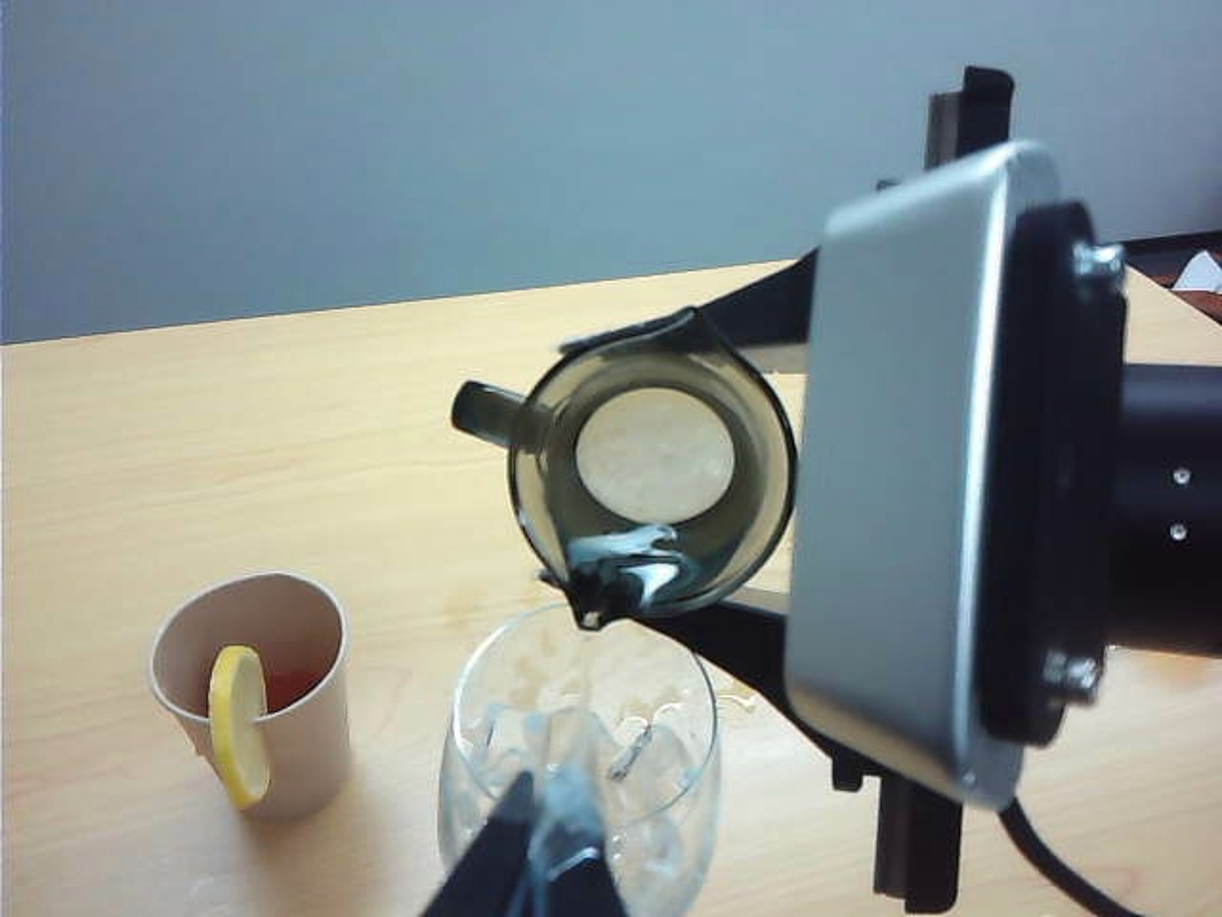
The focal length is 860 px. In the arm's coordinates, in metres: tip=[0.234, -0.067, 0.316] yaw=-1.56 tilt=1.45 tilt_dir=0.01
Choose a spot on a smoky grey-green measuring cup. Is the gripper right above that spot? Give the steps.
Smoky grey-green measuring cup: pixel (659, 480)
Going straight down, the gripper lands: below the image
Error right in the image ≈ 0.015 m
Error up in the image ≈ 0.102 m
Image right, in the arm's axes = (cos(yaw), sin(yaw)) = (cos(-1.56), sin(-1.56)) = (0.011, -1.000)
Image up, in the arm's axes = (-sin(yaw), cos(yaw)) = (1.000, 0.011)
Move = error right * image right + error up * image up = 0.015 * (0.011, -1.000) + 0.102 * (1.000, 0.011) = (0.102, -0.014) m
Goal = tip + move = (0.234, -0.067) + (0.102, -0.014) = (0.336, -0.081) m
Length of the move = sqrt(0.102^2 + (-0.014)^2) = 0.103 m
Lined up (within 0.02 m)? 0.103 >= 0.02, so no
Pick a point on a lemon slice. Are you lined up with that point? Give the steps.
Lemon slice: pixel (237, 730)
Going straight down, the gripper lands: below the image
Error right in the image ≈ -0.126 m
Error up in the image ≈ 0.134 m
Image right, in the arm's axes = (cos(yaw), sin(yaw)) = (cos(-1.56), sin(-1.56)) = (0.011, -1.000)
Image up, in the arm's axes = (-sin(yaw), cos(yaw)) = (1.000, 0.011)
Move = error right * image right + error up * image up = -0.126 * (0.011, -1.000) + 0.134 * (1.000, 0.011) = (0.133, 0.127) m
Goal = tip + move = (0.234, -0.067) + (0.133, 0.127) = (0.367, 0.060) m
Length of the move = sqrt(0.133^2 + 0.127^2) = 0.184 m
Lined up (within 0.02 m)? 0.184 >= 0.02, so no
